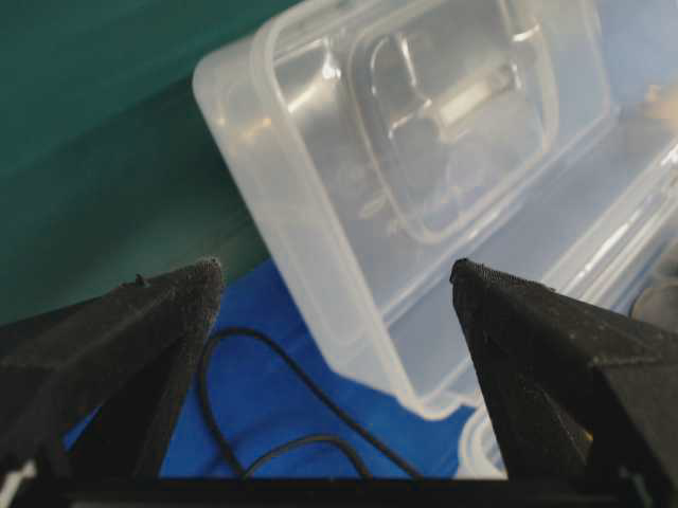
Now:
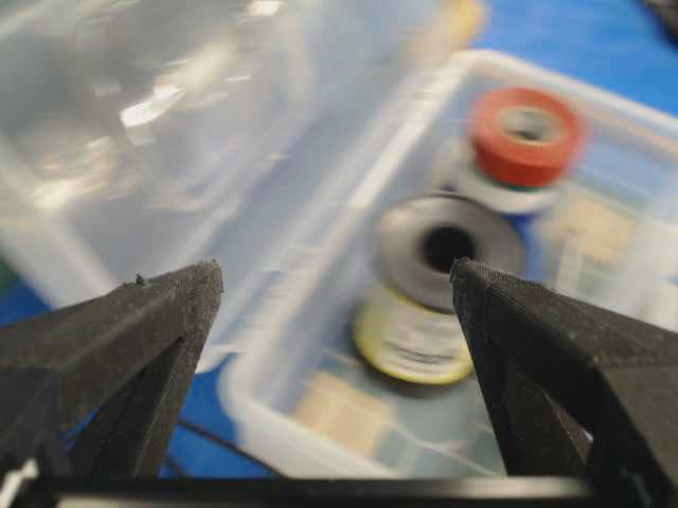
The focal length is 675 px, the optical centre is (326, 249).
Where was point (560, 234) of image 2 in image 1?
out of view
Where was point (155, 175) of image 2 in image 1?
[399, 197]
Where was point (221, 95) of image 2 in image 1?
[476, 127]
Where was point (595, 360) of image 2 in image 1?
on the gripper
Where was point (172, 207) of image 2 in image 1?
[406, 232]
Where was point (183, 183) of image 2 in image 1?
[422, 210]
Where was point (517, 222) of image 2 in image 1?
out of view
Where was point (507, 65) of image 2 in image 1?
out of view
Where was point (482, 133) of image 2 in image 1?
out of view
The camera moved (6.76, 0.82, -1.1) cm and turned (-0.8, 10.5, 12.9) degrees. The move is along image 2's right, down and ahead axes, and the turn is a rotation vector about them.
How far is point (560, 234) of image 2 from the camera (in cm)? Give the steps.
Match in image 1: out of view, so can't triangulate
Estimated depth ≈ 49.4 cm
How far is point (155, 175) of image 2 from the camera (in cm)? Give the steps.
Match in image 1: (399, 197)
Lens distortion: small
With the camera's turn undone = (399, 197) rotated by (0.8, -10.5, -12.9) degrees = (261, 187)
Shift in x = 261 - 155 = 106 px
Pixels from centre = 261 - 326 = -65 px
Depth = (focal length * move right - pixels from centre * move ahead) / shift = (675 * 6.76 - (-65) * (-1.1)) / 106 = (4563 - 71.5) / 106 = 4491.5 / 106 = 42.4 cm
